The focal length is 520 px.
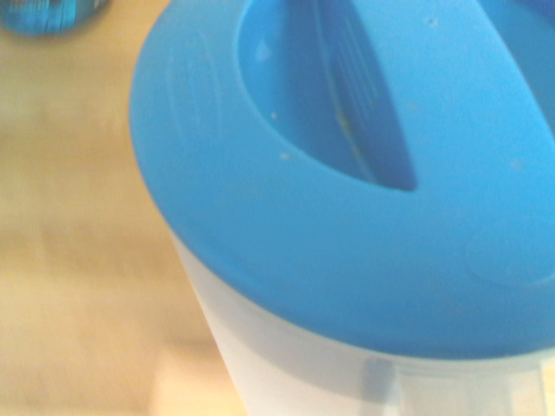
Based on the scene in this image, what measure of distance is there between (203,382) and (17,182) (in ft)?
0.709

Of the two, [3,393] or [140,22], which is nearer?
[3,393]

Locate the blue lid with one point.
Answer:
(347, 173)

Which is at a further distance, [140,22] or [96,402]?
[140,22]

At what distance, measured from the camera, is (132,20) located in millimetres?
498

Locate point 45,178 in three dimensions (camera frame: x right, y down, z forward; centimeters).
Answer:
(-18.6, -2.0, 42.4)

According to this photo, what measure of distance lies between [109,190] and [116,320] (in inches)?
4.14

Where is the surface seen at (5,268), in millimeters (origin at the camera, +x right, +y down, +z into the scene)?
(-201, 48, 391)

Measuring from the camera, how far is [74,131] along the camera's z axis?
44.4cm

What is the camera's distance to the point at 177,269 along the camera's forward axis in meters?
0.396

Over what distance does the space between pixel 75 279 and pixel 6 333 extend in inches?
2.23

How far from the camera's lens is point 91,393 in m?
0.358

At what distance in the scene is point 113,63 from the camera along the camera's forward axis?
0.476 m

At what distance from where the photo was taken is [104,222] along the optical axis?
409mm

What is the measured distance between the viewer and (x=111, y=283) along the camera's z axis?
38.9 cm

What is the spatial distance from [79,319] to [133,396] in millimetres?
68

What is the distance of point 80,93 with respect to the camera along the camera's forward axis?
461mm
